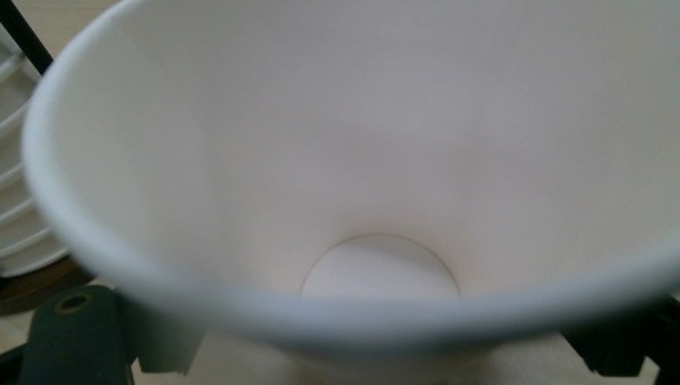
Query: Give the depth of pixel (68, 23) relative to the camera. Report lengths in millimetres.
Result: Roughly 363 mm from the viewpoint.
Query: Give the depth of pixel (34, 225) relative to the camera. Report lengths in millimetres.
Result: Roughly 134 mm from the viewpoint.
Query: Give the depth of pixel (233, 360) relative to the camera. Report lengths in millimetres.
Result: Roughly 122 mm from the viewpoint.
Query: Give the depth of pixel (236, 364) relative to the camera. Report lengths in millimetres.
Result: Roughly 121 mm from the viewpoint.
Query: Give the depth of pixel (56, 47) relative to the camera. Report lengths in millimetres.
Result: Roughly 326 mm from the viewpoint.
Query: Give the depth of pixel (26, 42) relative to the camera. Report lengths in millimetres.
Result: Roughly 118 mm from the viewpoint.
